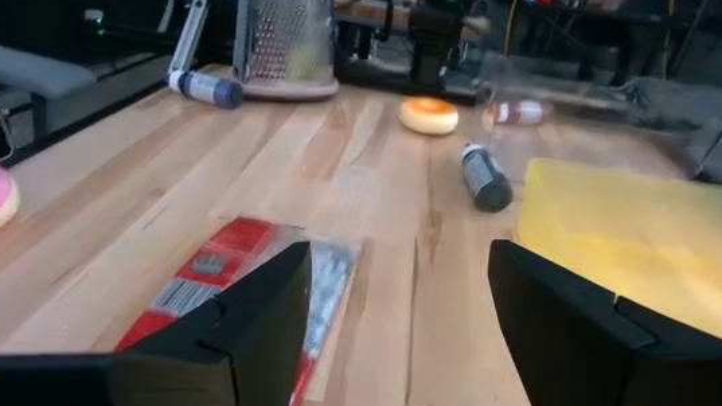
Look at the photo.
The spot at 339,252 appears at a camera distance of 0.336 meters.
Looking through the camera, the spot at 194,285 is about 0.275 meters away.
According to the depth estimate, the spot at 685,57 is 3.966 meters from the camera.
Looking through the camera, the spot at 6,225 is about 0.323 meters away.
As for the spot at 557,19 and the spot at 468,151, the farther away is the spot at 557,19.
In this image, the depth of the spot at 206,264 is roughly 0.291 meters.
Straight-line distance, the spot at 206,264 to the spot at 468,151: 0.306 meters.
